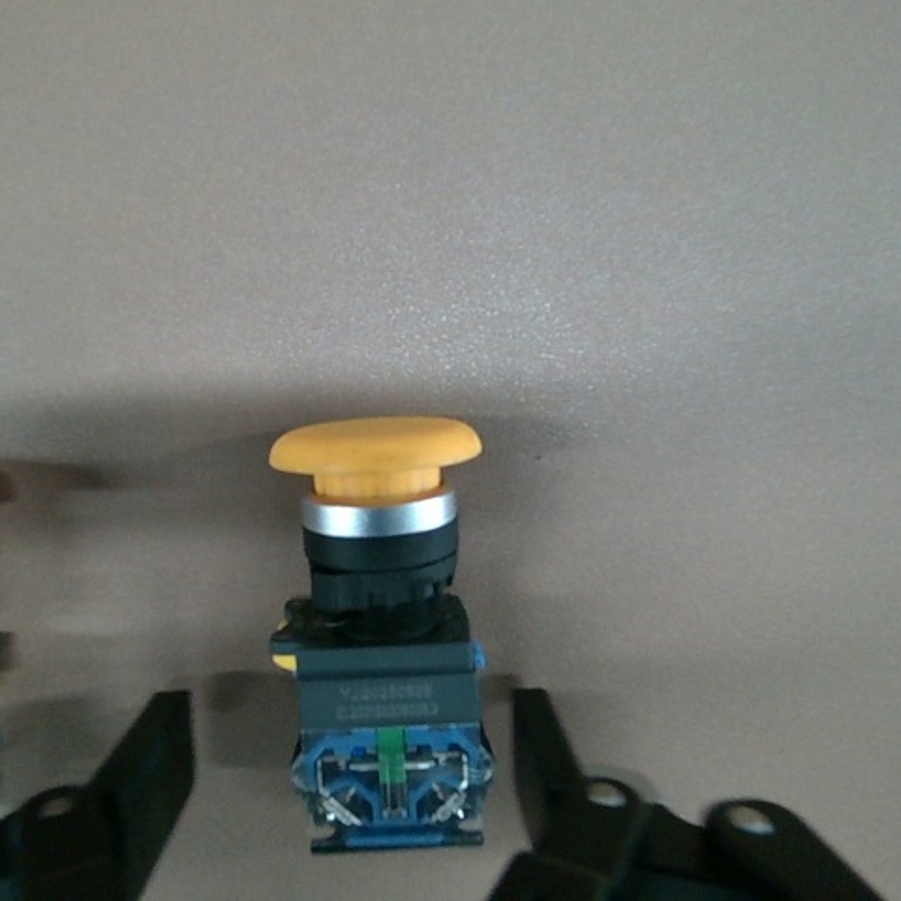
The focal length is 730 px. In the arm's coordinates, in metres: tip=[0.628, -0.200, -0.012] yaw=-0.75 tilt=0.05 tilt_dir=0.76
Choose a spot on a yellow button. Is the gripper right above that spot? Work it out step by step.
Yellow button: at (374, 565)
Spot straight below the gripper: (350, 717)
Error right in the image ≈ 0.007 m
Error up in the image ≈ 0.041 m
Image right, in the arm's axes = (cos(yaw), sin(yaw)) = (cos(-0.75), sin(-0.75)) = (0.732, -0.682)
Image up, in the arm's axes = (-sin(yaw), cos(yaw)) = (0.682, 0.732)
Move = error right · image right + error up · image up = 0.007 · (0.732, -0.682) + 0.041 · (0.682, 0.732) = (0.033, 0.025) m
New position = tip + move = (0.628, -0.200) + (0.033, 0.025) = (0.661, -0.175) m
Length of the move = √(0.033² + 0.025²) = 0.041 m
Lined up (within 0.02 m)? 0.041 ≥ 0.02, so no
